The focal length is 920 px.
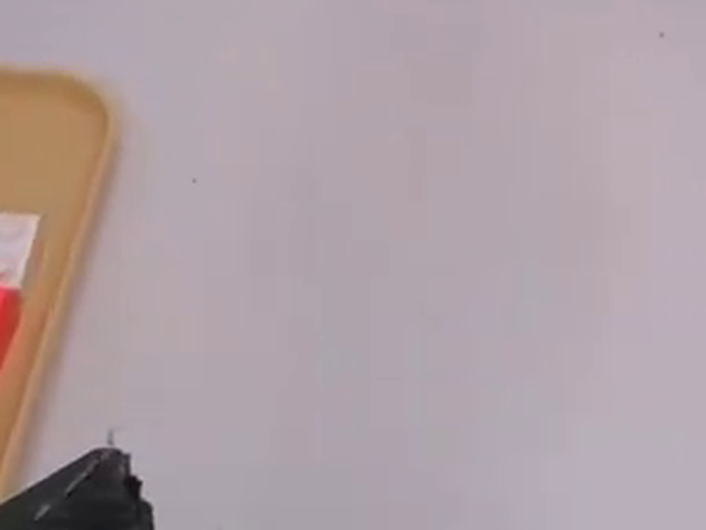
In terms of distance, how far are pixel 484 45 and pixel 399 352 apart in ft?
0.557

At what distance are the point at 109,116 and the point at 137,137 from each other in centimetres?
1.4

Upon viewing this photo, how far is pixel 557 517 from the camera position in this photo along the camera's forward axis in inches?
11.78

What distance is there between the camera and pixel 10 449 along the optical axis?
30.3 cm

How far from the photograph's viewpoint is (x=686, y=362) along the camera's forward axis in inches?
13.02

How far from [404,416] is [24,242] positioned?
14.7cm

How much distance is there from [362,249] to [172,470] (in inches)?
4.07

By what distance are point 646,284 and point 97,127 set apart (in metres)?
0.229

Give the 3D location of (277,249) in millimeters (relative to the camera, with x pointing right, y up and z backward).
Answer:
(-27, 6, -357)

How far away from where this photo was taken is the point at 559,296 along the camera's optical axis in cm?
34.7

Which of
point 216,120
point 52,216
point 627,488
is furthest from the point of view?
point 216,120

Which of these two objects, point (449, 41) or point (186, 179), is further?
point (449, 41)

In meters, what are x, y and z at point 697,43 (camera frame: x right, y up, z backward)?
(0.173, 0.111, -0.434)

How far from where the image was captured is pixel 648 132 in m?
0.397

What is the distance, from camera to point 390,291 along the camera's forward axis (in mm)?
347

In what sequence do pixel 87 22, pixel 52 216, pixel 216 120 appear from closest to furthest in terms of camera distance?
pixel 52 216 → pixel 216 120 → pixel 87 22

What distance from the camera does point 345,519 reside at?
0.300m

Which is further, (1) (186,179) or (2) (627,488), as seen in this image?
(1) (186,179)

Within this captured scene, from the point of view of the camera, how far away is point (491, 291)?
34.8 centimetres

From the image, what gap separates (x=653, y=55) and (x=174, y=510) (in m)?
0.294

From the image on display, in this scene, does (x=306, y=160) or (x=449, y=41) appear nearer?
(x=306, y=160)

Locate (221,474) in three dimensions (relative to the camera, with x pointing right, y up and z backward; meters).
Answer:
(-0.040, -0.065, -0.309)

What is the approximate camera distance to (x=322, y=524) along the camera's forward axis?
0.983ft
